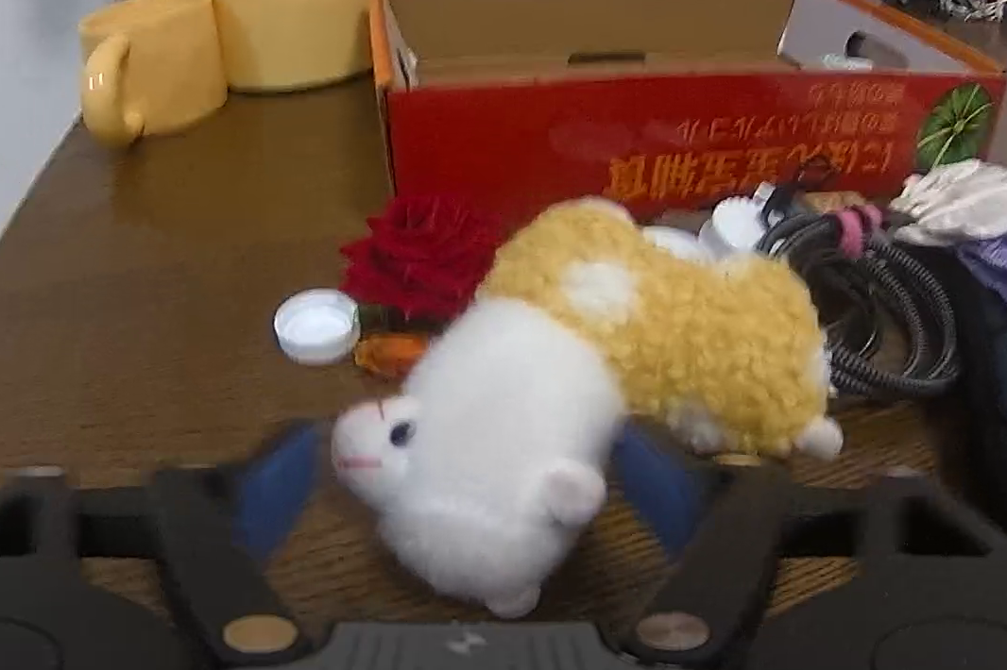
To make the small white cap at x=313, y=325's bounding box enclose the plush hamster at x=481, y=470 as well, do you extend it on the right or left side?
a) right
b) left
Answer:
a
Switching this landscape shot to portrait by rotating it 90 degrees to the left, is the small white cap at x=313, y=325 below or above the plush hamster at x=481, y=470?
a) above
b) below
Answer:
b
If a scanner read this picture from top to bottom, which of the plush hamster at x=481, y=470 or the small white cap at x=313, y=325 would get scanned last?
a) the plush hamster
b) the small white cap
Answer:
a
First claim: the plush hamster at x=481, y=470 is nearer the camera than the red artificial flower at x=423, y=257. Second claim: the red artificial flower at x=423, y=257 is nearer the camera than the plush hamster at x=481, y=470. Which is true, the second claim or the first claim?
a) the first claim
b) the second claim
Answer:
a
